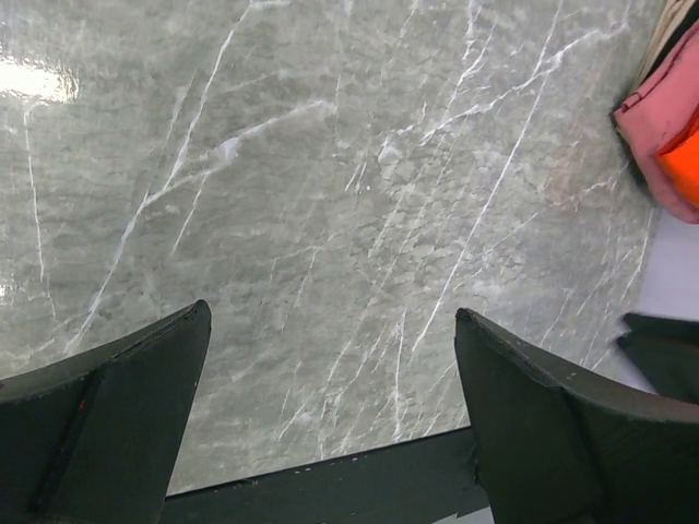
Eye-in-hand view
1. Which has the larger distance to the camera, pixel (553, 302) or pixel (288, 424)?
pixel (553, 302)
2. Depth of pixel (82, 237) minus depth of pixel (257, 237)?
-6.1 cm
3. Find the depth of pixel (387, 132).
35.9 cm
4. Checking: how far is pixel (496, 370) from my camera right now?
10.6 cm
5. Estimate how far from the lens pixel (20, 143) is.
23.0 cm
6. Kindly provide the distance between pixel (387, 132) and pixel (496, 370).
28.8 cm
